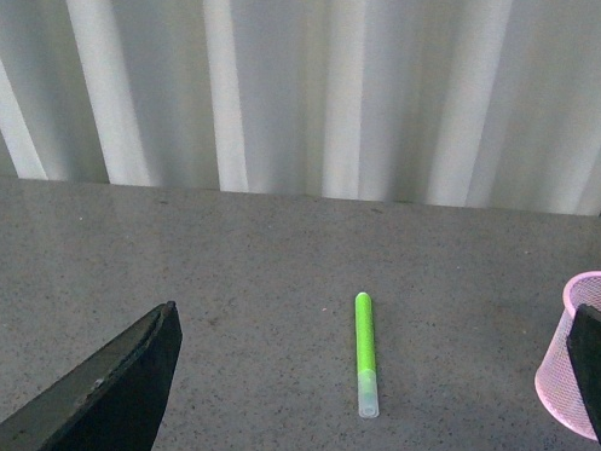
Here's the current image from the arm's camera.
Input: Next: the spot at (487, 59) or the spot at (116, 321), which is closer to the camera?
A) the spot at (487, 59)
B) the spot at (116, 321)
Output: B
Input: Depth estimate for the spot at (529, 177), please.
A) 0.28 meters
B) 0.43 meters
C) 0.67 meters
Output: C
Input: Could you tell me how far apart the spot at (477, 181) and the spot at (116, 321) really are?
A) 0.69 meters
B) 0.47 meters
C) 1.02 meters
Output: B
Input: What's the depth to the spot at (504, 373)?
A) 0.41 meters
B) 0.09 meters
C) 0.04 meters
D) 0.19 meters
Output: A
